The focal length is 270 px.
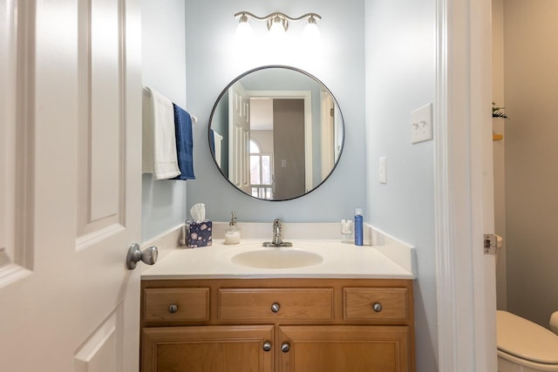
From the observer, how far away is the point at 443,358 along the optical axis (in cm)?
83

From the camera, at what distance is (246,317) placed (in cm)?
100

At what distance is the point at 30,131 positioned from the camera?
1.22 feet

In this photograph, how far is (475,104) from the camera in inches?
30.8

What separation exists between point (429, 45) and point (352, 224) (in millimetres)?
906

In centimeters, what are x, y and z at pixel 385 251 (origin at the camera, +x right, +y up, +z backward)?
(48, -30, -122)

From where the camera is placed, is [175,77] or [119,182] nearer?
[119,182]

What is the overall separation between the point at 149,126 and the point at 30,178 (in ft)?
2.47

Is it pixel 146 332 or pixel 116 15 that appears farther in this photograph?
pixel 146 332

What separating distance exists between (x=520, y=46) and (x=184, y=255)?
8.07ft

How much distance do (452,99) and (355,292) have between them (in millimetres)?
717

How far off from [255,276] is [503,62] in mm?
2246

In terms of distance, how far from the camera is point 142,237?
1.06m

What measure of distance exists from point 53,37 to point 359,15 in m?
1.61

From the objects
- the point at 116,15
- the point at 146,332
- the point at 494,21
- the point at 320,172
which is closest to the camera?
the point at 116,15

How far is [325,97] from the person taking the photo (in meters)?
1.56

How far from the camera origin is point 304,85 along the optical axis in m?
1.56

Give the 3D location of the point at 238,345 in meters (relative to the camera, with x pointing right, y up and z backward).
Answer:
(-0.15, -0.59, -1.00)

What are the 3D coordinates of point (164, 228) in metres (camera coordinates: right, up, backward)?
(-0.53, -0.20, -1.26)

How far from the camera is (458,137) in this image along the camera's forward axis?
0.79 metres

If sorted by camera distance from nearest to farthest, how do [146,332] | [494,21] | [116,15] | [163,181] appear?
[116,15], [146,332], [163,181], [494,21]

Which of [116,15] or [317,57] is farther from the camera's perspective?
[317,57]

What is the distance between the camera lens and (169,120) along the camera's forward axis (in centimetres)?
118
